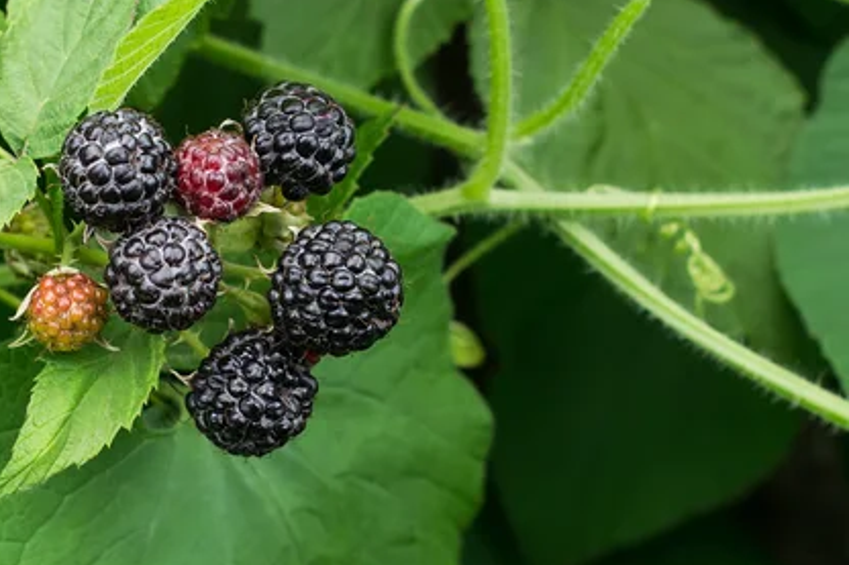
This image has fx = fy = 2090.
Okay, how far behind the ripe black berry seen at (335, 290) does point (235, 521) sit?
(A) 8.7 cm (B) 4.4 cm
(B) 4.4 cm
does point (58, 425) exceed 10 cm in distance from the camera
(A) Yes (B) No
(A) Yes
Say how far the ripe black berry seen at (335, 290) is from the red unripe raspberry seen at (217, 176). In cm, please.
1.8 cm.
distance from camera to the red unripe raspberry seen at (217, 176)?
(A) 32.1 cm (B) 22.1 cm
(B) 22.1 cm
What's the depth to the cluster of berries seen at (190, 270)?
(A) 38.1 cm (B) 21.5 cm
(B) 21.5 cm
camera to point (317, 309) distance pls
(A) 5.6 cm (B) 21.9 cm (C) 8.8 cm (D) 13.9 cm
(B) 21.9 cm
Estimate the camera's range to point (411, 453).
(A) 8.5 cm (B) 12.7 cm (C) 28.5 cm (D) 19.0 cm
(C) 28.5 cm
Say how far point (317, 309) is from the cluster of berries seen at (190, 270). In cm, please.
1.4 cm.
